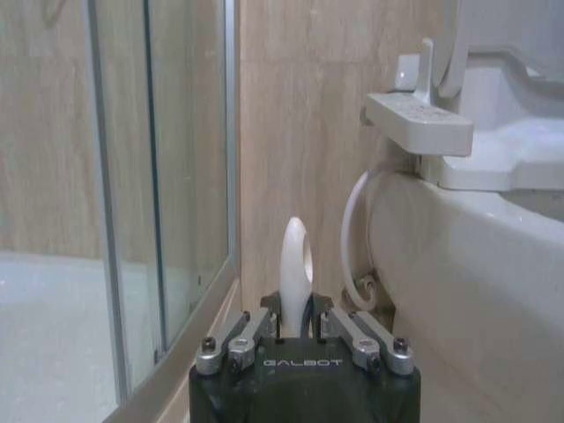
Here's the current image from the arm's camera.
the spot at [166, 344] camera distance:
19.2 in
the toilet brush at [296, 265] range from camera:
7.5 in
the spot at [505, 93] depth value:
16.6 in
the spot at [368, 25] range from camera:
26.4 in
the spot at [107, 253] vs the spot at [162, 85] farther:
the spot at [162, 85]
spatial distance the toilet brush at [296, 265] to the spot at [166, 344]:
15.2 in
